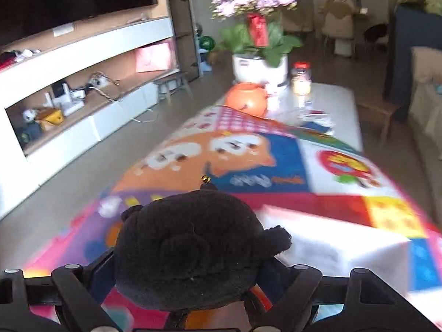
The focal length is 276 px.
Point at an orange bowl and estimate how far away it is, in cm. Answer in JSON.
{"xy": [246, 98], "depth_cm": 85.5}
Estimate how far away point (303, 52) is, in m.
3.17
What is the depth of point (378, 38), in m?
2.55
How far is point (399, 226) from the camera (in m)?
0.33
